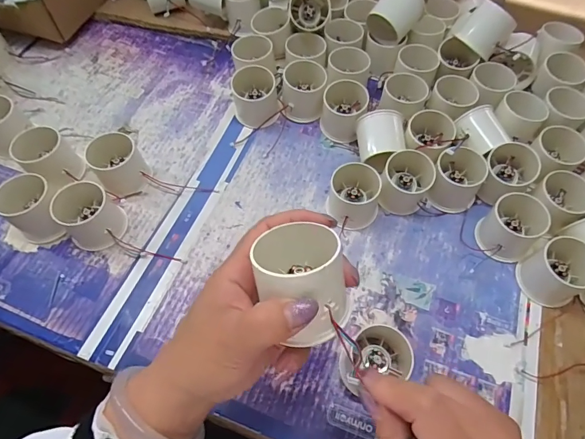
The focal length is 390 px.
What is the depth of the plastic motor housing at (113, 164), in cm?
42.2
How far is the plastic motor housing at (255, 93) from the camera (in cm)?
46.5
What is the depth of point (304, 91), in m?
0.44
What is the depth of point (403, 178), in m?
0.40
